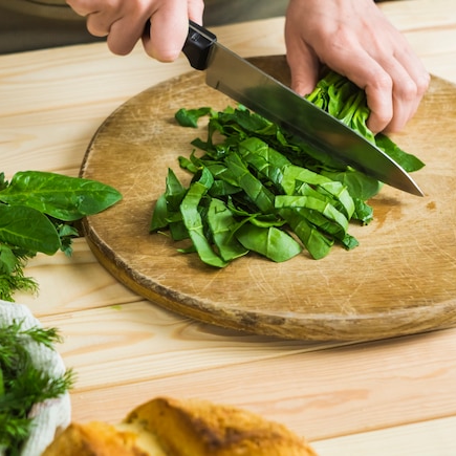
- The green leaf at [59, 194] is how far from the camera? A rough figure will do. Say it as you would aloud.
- eighty-seven centimetres
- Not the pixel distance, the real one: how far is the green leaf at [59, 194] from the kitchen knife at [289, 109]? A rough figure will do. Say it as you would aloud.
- nineteen centimetres
